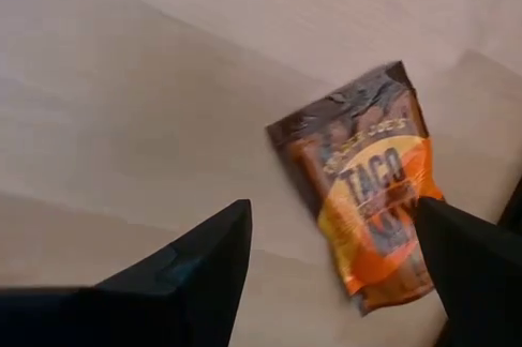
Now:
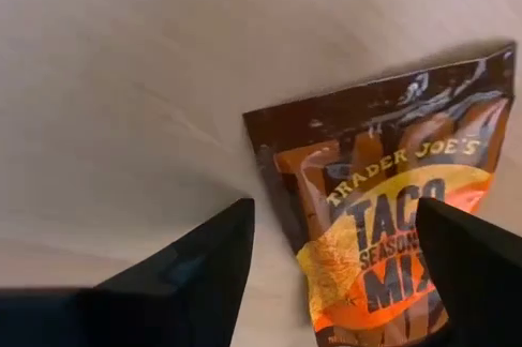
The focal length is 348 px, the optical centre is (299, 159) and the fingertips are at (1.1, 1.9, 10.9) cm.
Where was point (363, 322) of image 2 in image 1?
[379, 272]
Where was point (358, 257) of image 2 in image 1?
[357, 211]
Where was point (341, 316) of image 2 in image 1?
[364, 271]
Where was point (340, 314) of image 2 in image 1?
[362, 268]
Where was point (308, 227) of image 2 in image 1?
[318, 192]
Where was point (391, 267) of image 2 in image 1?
[385, 218]
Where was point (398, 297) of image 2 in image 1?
[396, 244]
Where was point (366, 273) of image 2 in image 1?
[367, 224]
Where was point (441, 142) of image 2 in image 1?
[381, 124]
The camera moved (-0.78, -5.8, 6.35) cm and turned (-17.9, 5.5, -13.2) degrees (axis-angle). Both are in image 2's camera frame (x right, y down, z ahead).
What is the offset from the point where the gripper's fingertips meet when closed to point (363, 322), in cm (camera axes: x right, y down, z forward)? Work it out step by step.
Match in image 1: (379, 272)
Lens distortion: small
Without the rotation = (379, 272) rotated by (17.9, -5.5, 13.2) degrees = (327, 170)
Disparity in y = 170 - 322 = -152 px
Pixels from centre = 170 - 159 = 11 px
Depth = (focal length * move down - pixels from centre * move ahead) / disparity = (348 * (-5.8) - 11 * 6.35) / (-152) = (-2018.4 - 69.85) / (-152) = -2088.25 / (-152) = 13.7 cm
Right of the camera = (x - centre x) * depth / focal length = (363 - 299) * 13.7 / 348 = 2.5 cm
Down from the camera = (y - centre y) * depth / focal length = (322 - 159) * 13.7 / 348 = 6.4 cm
From the fingertips = (right, down, depth) - fingertips = (2.5, 6.4, 13.7) - (1.1, 1.9, 10.9) = (1.4, 4.5, 2.8) cm
Would the fingertips close on that exact spot? no
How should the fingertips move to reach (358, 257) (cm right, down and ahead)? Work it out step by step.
Match in image 1: (357, 211)
Lens distortion: small
Without the rotation = (357, 211) rotated by (17.9, -5.5, 13.2) degrees = (322, 110)
Disparity in y = 110 - 257 = -147 px
Pixels from centre = 110 - 159 = -49 px
Depth = (focal length * move down - pixels from centre * move ahead) / disparity = (348 * (-5.8) - (-49) * 6.35) / (-147) = (-2018.4 - (-311.15)) / (-147) = -1707.25 / (-147) = 11.6 cm
Right of the camera = (x - centre x) * depth / focal length = (358 - 299) * 11.6 / 348 = 2.0 cm
Down from the camera = (y - centre y) * depth / focal length = (257 - 159) * 11.6 / 348 = 3.3 cm
From the fingertips = (right, down, depth) - fingertips = (2.0, 3.3, 11.6) - (1.1, 1.9, 10.9) = (0.9, 1.4, 0.7) cm
Would the fingertips close on that exact spot? maybe
